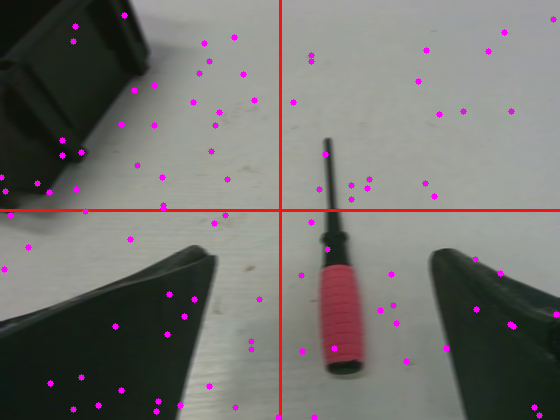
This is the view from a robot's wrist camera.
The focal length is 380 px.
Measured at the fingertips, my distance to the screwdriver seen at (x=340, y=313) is 5.8 centimeters.
